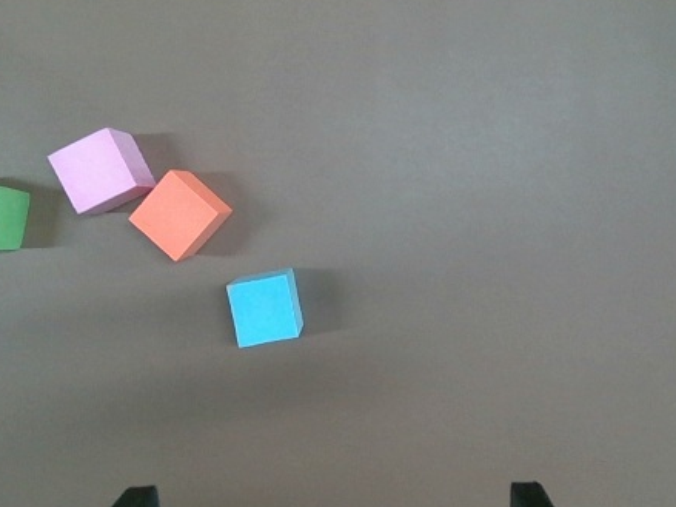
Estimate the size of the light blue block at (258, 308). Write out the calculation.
Physical size ≈ 6.2 cm
Endpoints: (233, 314), (298, 301)
Size in pixels = √((298 − 233)² + (314 − 301)²) = 66 px
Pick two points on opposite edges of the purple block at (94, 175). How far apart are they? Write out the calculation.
Physical size ≈ 7.7 cm
Endpoints: (65, 190), (139, 153)
Size in pixels = √((139 − 65)² + (190 − 153)²) = 83 px
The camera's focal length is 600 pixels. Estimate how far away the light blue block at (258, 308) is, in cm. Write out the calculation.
Depth = focal length × physical size / size in pixels = 600 × 6.2 / 66 = 56.4 cm
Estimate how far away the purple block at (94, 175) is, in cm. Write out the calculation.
Depth = focal length × physical size / size in pixels = 600 × 7.7 / 83 = 55.7 cm
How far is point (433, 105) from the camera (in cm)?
59.8
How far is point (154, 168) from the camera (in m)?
0.60
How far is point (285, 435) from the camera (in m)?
0.64
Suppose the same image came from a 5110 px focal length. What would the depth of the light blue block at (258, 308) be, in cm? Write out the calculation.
Depth = focal length × physical size / size in pixels = 5110 × 6.2 / 66 = 480.0 cm
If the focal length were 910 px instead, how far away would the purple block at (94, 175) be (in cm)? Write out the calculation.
Depth = focal length × physical size / size in pixels = 910 × 7.7 / 83 = 84.4 cm
